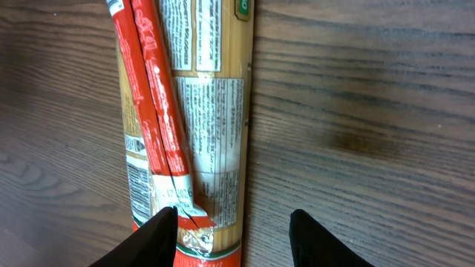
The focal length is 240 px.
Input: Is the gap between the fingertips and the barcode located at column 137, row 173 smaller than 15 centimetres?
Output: yes
